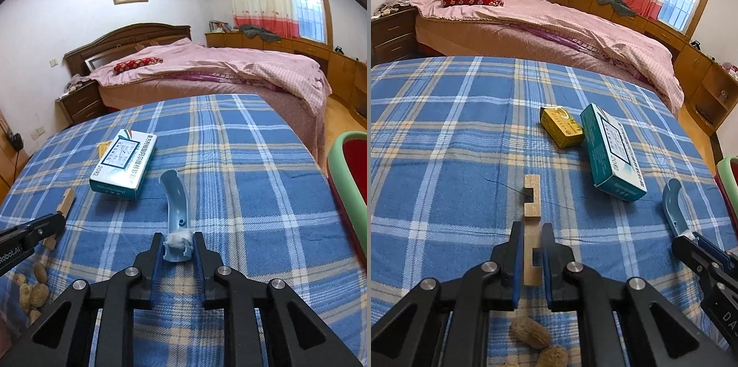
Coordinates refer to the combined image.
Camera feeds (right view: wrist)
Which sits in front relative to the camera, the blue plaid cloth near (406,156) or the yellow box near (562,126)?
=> The blue plaid cloth, it seems.
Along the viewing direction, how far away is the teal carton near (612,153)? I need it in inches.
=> It's roughly 6 in from the lens.
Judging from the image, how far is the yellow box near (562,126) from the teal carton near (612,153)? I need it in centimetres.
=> Roughly 6 cm in a straight line.
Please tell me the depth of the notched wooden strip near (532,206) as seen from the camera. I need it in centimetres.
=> Depth: 13 cm.
